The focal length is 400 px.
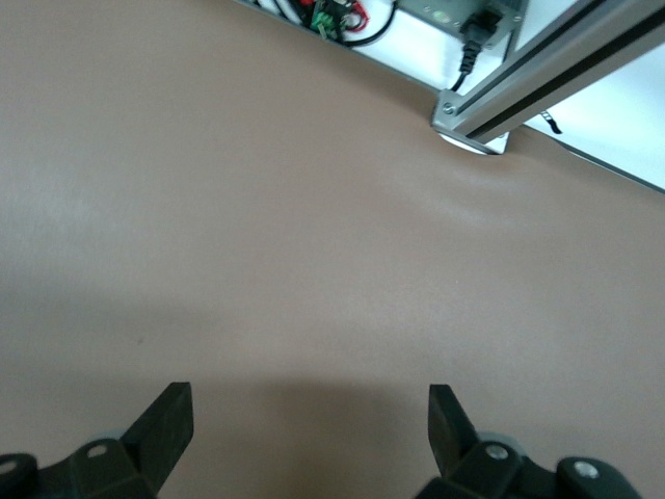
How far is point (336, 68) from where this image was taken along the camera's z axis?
38.2cm

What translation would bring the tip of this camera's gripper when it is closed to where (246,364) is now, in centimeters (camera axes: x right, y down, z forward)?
(-6.6, 3.2, 18.0)

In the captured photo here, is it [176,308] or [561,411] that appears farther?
[561,411]

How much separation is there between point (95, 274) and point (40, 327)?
0.184 ft

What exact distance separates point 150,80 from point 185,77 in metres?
0.03

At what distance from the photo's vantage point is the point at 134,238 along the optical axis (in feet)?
1.09

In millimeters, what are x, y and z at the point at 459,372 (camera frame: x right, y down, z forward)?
(119, 114, 386)

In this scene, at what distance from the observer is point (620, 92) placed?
45.6 cm

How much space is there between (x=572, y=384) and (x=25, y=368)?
0.50 metres

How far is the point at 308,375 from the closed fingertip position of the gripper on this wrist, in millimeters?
196

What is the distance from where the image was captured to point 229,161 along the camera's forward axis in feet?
1.16

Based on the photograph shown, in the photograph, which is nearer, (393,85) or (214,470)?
(214,470)

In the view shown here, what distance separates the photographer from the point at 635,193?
17.66 inches

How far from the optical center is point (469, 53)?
0.41m

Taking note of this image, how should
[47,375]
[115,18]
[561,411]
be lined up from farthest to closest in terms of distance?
[561,411], [115,18], [47,375]

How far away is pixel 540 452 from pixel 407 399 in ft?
0.50

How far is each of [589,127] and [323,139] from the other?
305mm

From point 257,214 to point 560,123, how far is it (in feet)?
1.12

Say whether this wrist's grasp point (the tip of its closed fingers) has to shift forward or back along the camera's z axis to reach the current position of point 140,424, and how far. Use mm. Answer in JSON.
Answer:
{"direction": "back", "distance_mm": 45}

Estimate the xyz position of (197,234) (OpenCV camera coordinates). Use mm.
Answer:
(-118, -17, 343)

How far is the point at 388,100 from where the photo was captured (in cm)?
39.1

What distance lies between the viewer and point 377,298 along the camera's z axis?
0.37 meters

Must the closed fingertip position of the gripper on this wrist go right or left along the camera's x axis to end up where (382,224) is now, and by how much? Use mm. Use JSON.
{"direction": "right", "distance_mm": 55}

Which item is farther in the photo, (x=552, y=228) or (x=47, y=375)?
(x=552, y=228)

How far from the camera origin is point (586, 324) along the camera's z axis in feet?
1.38

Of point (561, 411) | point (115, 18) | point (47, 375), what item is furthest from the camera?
point (561, 411)

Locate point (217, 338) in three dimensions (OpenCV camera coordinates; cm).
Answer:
(-10.0, 7.1, 34.0)
